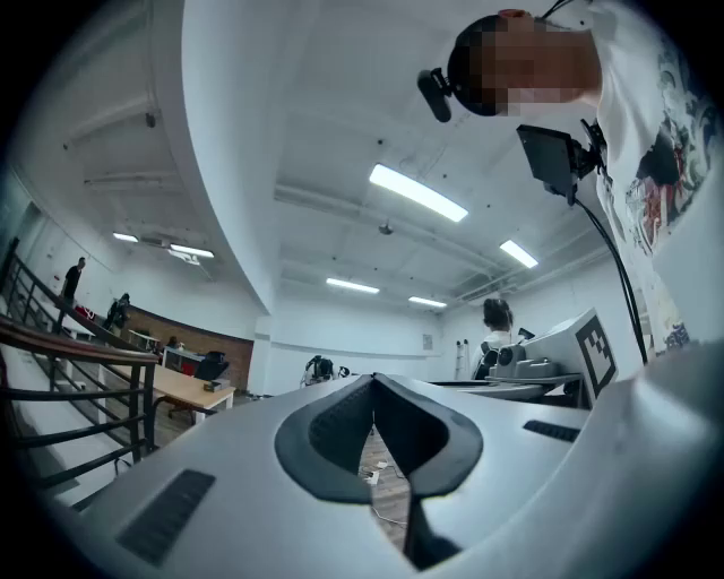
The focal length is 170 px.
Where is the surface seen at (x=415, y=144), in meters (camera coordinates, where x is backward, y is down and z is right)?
(-1.701, -1.815, 0.597)

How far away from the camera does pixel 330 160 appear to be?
6.339 ft

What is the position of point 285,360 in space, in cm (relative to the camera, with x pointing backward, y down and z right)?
(-385.7, 174.3, -203.4)

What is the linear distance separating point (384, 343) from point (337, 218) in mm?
3644

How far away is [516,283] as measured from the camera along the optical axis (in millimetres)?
3279

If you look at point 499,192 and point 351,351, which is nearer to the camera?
point 499,192

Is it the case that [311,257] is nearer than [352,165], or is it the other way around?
[352,165]

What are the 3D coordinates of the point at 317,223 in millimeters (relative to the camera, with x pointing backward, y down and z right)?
(-2869, -1195, -891)

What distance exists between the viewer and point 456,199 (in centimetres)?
235.2

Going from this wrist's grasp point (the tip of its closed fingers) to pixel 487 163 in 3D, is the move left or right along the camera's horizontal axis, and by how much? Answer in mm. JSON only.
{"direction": "right", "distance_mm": 1620}

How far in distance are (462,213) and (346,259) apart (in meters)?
2.627

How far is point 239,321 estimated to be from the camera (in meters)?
3.739

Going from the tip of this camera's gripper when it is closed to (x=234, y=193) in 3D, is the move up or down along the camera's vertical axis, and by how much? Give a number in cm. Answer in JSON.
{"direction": "up", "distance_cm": 93.1}

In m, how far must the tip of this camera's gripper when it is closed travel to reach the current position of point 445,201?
1.932

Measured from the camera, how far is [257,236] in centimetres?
205.0

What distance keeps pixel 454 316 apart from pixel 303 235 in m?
5.100

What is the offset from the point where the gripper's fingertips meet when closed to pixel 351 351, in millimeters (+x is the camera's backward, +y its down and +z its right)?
(-4359, 1595, -444)

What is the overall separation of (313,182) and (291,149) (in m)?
0.565

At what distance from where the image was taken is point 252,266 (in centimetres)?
217.0

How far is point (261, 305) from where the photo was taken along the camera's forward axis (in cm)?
323.7

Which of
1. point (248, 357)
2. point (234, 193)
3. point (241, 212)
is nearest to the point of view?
point (234, 193)

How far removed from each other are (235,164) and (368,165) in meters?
1.610

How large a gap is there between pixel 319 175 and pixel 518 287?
4712mm

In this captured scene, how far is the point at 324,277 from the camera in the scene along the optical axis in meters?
4.413

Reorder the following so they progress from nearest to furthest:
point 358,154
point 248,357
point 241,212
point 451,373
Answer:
point 241,212 → point 358,154 → point 248,357 → point 451,373

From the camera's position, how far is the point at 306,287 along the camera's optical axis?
4.605 meters
